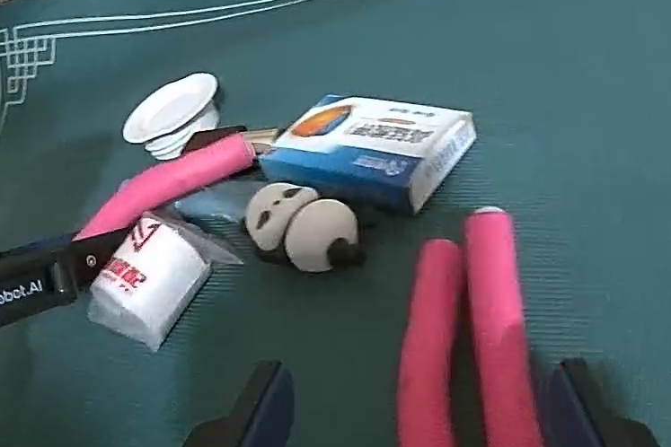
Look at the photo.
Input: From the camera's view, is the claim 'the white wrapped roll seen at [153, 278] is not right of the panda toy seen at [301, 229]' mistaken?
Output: no
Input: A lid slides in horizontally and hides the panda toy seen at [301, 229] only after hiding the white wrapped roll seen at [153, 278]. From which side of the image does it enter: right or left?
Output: left
